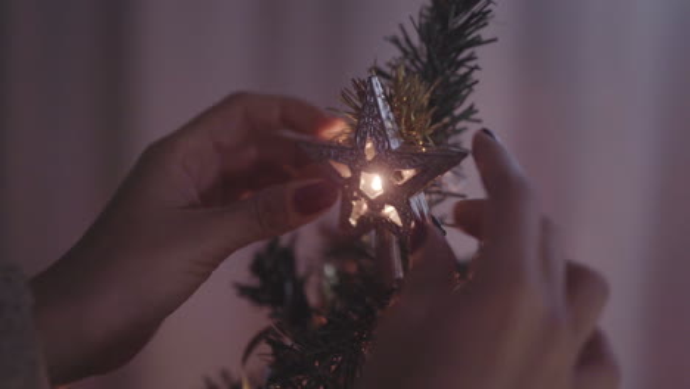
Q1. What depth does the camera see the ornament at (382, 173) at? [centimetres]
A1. Around 25.8 centimetres.

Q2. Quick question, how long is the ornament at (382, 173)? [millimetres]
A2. It's 90 millimetres long.

